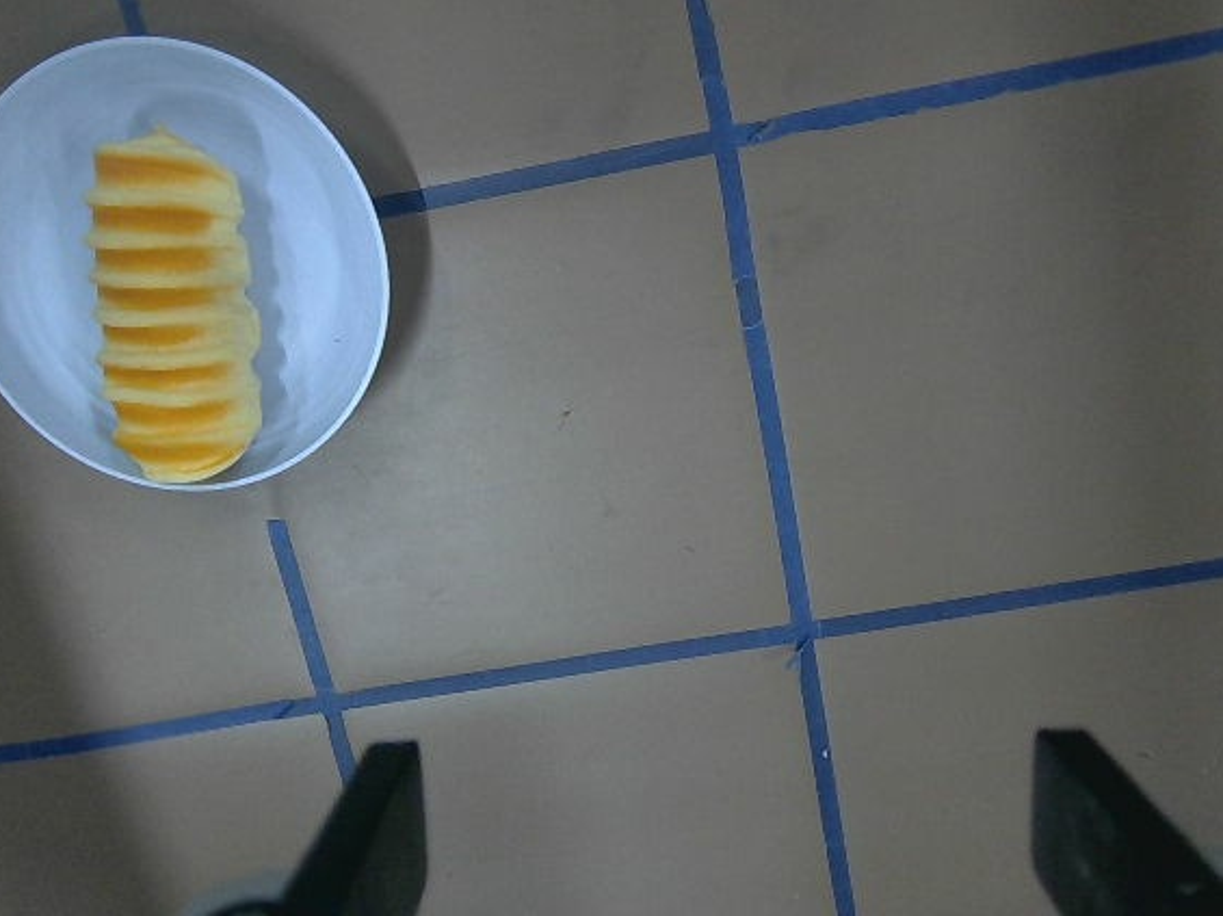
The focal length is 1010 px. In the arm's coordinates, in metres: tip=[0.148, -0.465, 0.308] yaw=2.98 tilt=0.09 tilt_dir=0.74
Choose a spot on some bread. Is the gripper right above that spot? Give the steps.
Bread: pixel (174, 310)
Where the gripper would land: (709, 399)
Offset right in the image ≈ -0.225 m
Offset up in the image ≈ 0.050 m
Image right, in the arm's axes = (cos(yaw), sin(yaw)) = (cos(2.98), sin(2.98)) = (-0.987, 0.161)
Image up, in the arm's axes = (-sin(yaw), cos(yaw)) = (-0.161, -0.987)
Move = offset right · image right + offset up · image up = -0.225 · (-0.987, 0.161) + 0.050 · (-0.161, -0.987) = (0.214, -0.086) m
Goal = tip + move = (0.148, -0.465) + (0.214, -0.086) = (0.362, -0.551) m
Length of the move = √(0.214² + (-0.086)²) = 0.231 m
Lined up (within 0.02 m)? 0.231 ≥ 0.02, so no
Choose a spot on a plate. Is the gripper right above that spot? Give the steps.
Plate: pixel (20, 213)
Where the gripper would land: (709, 399)
Offset right in the image ≈ -0.310 m
Offset up in the image ≈ 0.093 m
Image right, in the arm's axes = (cos(yaw), sin(yaw)) = (cos(2.98), sin(2.98)) = (-0.987, 0.161)
Image up, in the arm's axes = (-sin(yaw), cos(yaw)) = (-0.161, -0.987)
Move = offset right · image right + offset up · image up = -0.310 · (-0.987, 0.161) + 0.093 · (-0.161, -0.987) = (0.291, -0.142) m
Goal = tip + move = (0.148, -0.465) + (0.291, -0.142) = (0.439, -0.607) m
Length of the move = √(0.291² + (-0.142)²) = 0.324 m
Lined up (within 0.02 m)? 0.324 ≥ 0.02, so no
